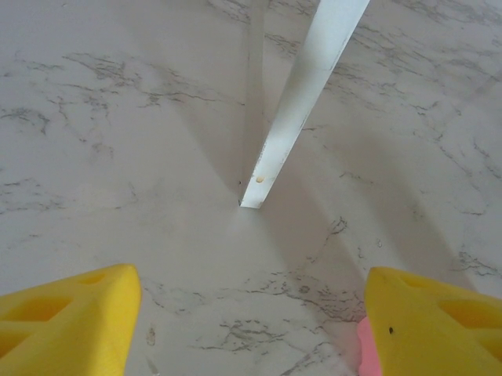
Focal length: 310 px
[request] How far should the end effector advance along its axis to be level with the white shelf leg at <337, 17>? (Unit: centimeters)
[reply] 2.0 centimetres
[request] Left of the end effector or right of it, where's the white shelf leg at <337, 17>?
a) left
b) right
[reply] b) right
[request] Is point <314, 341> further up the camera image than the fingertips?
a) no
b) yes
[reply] a) no
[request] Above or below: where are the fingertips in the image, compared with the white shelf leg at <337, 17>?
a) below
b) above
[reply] a) below
